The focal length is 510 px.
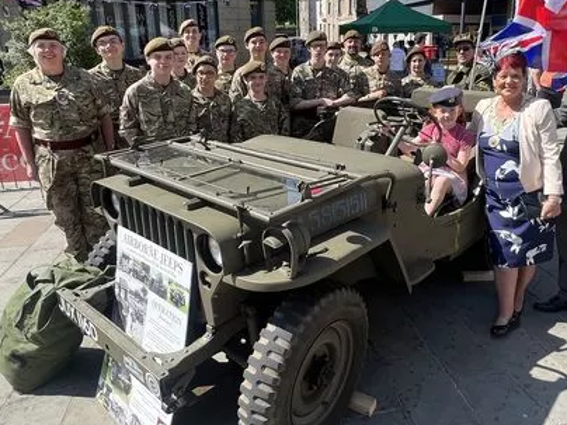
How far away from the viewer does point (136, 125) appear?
14.3 feet

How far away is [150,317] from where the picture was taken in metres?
2.59

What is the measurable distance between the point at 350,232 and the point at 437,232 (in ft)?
3.22

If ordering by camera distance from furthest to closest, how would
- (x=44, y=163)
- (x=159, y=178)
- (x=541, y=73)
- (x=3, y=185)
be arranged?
(x=3, y=185)
(x=541, y=73)
(x=44, y=163)
(x=159, y=178)

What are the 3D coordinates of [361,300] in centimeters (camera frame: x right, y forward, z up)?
(39, 248, -44)

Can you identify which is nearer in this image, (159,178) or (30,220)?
(159,178)

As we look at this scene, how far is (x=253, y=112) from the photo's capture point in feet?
15.1

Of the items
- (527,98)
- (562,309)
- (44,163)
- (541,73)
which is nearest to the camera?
(527,98)

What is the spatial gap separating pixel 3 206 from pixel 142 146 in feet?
14.6

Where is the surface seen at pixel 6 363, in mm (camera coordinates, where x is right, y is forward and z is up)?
(-1592, 3092, -877)

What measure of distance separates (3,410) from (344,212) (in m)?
2.26

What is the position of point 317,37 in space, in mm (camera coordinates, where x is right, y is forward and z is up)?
(379, 5440, 1894)

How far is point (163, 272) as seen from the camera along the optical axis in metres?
2.50

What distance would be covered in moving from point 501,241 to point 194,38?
4.58 m

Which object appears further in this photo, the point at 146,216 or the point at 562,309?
the point at 562,309

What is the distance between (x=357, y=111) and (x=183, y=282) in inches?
93.1

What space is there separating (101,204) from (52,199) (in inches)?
70.4

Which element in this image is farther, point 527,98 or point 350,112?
point 350,112

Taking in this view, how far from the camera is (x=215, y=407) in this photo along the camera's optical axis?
290cm

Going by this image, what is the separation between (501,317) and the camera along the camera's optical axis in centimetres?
345

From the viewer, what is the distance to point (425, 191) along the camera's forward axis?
3061 millimetres

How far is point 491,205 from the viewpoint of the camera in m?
3.32

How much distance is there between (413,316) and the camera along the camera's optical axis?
12.2 ft
